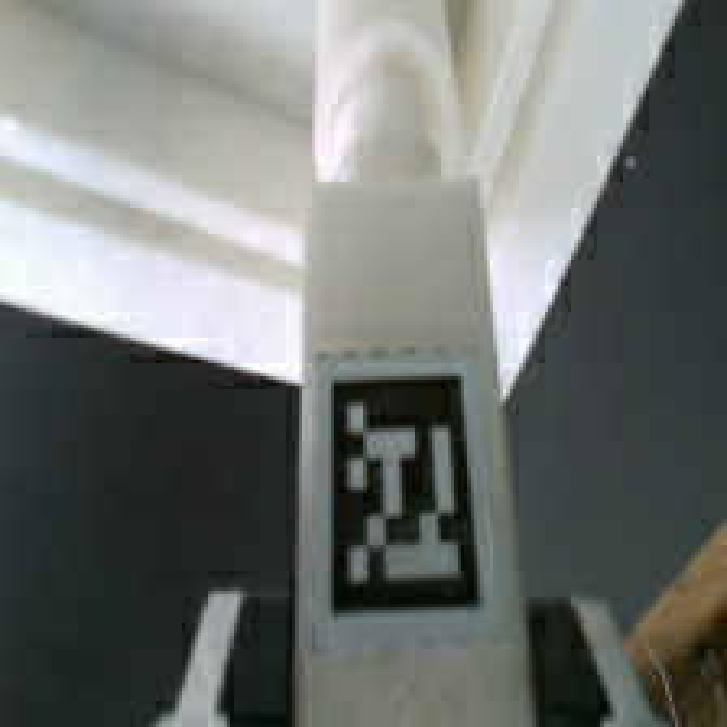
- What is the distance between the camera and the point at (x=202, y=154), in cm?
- ~13.3 cm
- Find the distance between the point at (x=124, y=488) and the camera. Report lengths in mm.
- ~222 mm
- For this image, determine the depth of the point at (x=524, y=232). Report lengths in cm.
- ~12.8 cm
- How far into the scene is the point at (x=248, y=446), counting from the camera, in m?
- ~0.212 m
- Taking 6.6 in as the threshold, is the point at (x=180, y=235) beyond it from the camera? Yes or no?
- no
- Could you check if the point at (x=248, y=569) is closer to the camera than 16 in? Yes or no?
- yes
